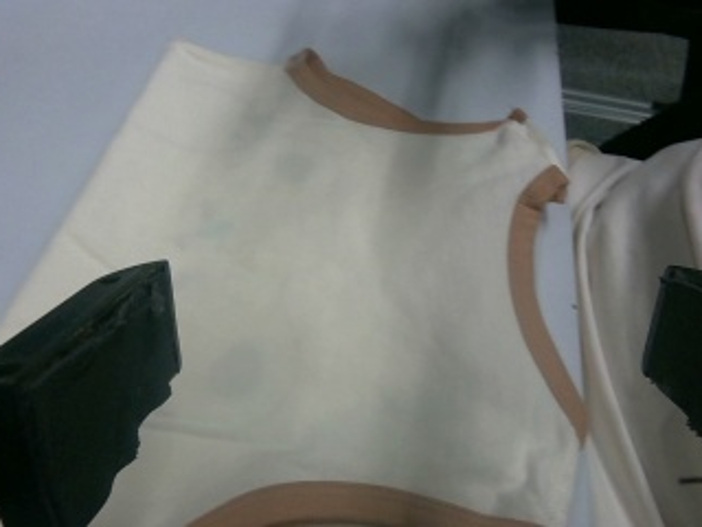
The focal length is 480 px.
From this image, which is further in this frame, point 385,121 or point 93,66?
point 93,66

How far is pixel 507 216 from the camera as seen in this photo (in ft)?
0.759

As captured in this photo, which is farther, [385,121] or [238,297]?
[385,121]

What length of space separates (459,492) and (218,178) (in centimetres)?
18.2

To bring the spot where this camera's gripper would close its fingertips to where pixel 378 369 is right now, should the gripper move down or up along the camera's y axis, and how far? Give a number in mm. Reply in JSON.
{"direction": "down", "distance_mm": 35}

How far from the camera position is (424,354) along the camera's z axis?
7.56 inches

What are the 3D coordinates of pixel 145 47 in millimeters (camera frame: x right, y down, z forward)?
(-133, -141, 313)

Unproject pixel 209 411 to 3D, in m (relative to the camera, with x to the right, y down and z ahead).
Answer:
(-0.053, 0.055, 0.180)

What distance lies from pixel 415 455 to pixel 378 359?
0.039m

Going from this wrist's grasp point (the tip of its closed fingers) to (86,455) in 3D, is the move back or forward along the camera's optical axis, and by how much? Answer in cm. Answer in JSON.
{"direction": "back", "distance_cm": 4.7}

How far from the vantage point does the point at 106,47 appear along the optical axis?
0.312 m

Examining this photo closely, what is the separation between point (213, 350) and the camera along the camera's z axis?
0.194 metres

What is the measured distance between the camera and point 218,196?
23.9 cm

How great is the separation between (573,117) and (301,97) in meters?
1.046

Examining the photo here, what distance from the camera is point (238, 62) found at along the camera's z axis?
303 millimetres

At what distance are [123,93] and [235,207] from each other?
0.388ft

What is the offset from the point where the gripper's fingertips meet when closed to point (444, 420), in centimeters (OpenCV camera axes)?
(2.2, 5.1, 6.5)

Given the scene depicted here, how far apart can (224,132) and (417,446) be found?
0.629ft

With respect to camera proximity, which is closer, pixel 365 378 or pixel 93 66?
pixel 365 378

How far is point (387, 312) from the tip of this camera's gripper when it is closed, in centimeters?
9.1

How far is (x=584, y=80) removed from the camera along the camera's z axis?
1.201 metres

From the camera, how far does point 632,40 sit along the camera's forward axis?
4.276 ft

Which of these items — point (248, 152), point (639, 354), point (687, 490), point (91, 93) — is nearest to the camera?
point (687, 490)

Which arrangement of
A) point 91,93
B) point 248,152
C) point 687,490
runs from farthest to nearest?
point 91,93 > point 248,152 > point 687,490

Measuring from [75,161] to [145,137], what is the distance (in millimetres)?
37

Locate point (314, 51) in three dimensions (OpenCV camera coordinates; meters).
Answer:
(-0.023, -0.138, 0.310)

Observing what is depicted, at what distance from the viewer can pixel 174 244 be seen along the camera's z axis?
22.2cm
